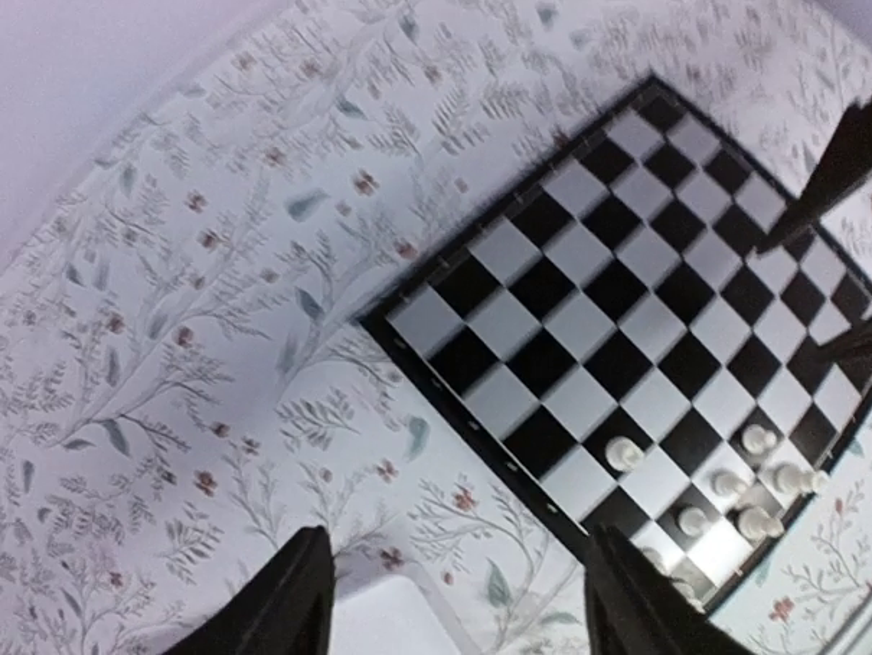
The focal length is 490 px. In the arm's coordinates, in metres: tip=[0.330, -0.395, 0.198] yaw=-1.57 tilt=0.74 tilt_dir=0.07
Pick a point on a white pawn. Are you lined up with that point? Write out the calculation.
White pawn: at (623, 453)
Where the gripper would land if lowered vertically: (481, 485)
Error right in the image ≈ 0.081 m
Error up in the image ≈ 0.017 m
Image right, in the arm's axes = (cos(yaw), sin(yaw)) = (cos(-1.57), sin(-1.57)) = (0.001, -1.000)
Image up, in the arm's axes = (-sin(yaw), cos(yaw)) = (1.000, 0.001)
Move = error right × image right + error up × image up = 0.081 × (0.001, -1.000) + 0.017 × (1.000, 0.001) = (0.017, -0.081) m
Target = tip + move = (0.330, -0.395) + (0.017, -0.081) = (0.347, -0.476) m
Length of the move = √(0.017² + (-0.081)²) = 0.083 m
Lined up (within 0.02 m)? 0.083 ≥ 0.02, so no
